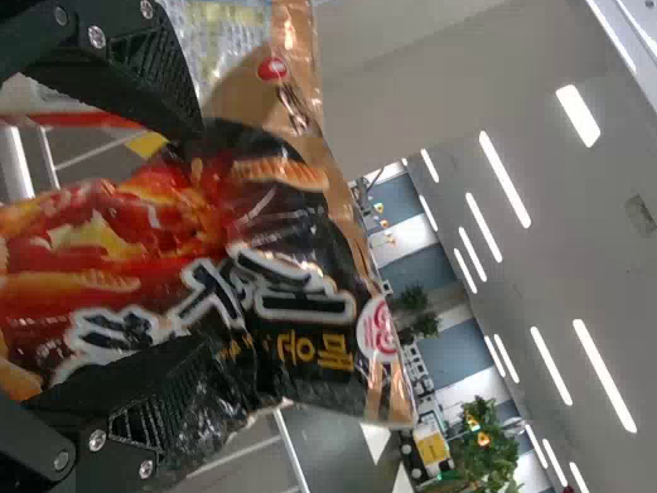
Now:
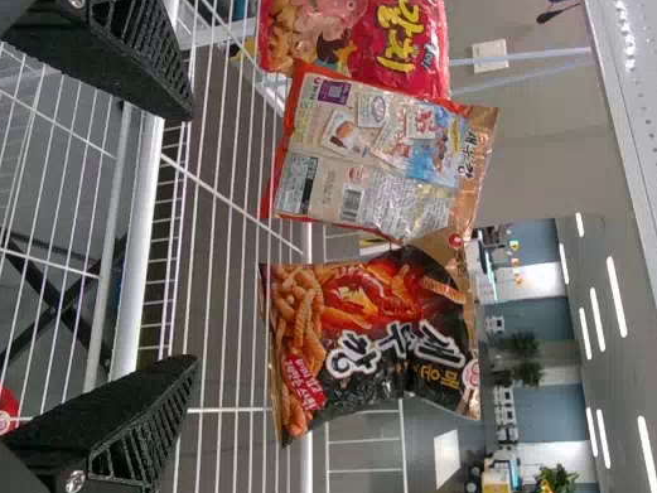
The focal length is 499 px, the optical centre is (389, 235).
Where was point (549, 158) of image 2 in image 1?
[390, 85]
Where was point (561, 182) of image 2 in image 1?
[409, 111]
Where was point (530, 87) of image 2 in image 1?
[348, 9]
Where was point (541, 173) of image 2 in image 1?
[386, 105]
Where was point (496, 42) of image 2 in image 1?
out of view
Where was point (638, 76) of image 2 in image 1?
out of view
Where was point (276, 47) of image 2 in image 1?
out of view
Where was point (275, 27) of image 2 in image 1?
out of view
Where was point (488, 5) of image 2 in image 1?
out of view
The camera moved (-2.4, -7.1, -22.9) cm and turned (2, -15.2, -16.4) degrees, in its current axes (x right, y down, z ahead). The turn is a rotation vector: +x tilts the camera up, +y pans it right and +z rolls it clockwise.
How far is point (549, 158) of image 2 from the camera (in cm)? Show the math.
Same point in image 1: (390, 85)
Lens distortion: small
Without the rotation = (390, 85) rotated by (-2, 15.2, 16.4) degrees = (566, 123)
Parallax in y = 123 - 158 = -35 px
Pixels from centre = 123 - 235 = -112 px
Depth = (focal length · move down - pixels from centre · move ahead) / parallax = (499 · (-7.1) - (-112) · (-22.9)) / (-35) = (-3542.9 - 2564.8) / (-35) = -6107.7 / (-35) = 174.5 cm
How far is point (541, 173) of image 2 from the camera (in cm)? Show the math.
Same point in image 1: (386, 105)
Lens distortion: small
Without the rotation = (386, 105) rotated by (-2, 15.2, 16.4) degrees = (555, 142)
Parallax in y = 142 - 173 = -31 px
Pixels from centre = 142 - 235 = -93 px
Depth = (focal length · move down - pixels from centre · move ahead) / parallax = (499 · (-7.1) - (-93) · (-22.9)) / (-31) = (-3542.9 - 2129.7) / (-31) = -5672.6 / (-31) = 183.0 cm
